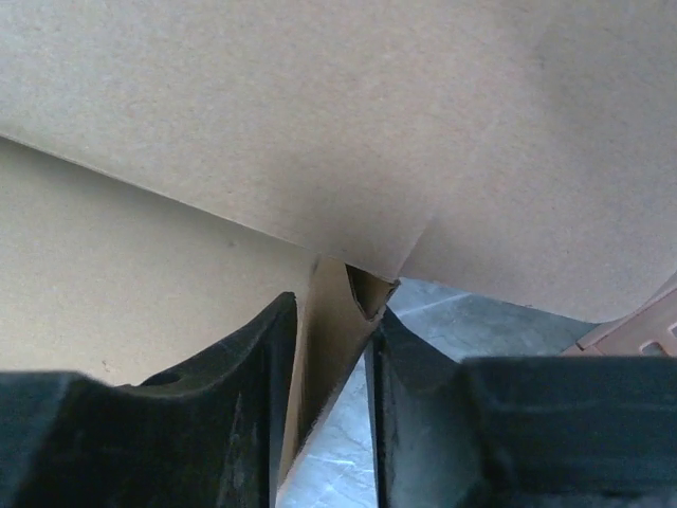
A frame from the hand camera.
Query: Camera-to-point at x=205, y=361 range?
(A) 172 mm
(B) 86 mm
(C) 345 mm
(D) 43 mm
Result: B
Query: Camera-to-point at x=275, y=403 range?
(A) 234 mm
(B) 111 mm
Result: B
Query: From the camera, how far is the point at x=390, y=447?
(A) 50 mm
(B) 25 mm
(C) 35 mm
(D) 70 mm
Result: D
